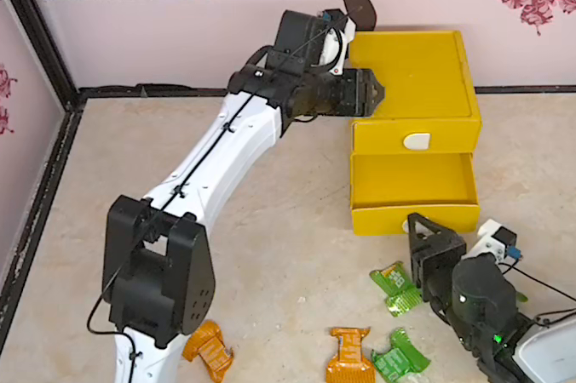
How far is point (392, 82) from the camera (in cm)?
94.3
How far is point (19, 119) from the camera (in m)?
1.06
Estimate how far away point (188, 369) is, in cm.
88.2
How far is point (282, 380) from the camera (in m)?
0.88
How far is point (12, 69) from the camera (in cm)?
107.1
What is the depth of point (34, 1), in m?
1.10
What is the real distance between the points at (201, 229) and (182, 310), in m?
0.08
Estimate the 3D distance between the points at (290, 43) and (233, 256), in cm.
41.5
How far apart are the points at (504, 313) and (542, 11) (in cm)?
66.5
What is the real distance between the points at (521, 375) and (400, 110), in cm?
39.6
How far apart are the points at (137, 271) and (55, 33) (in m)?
0.76
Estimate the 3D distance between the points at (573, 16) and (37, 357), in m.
1.07
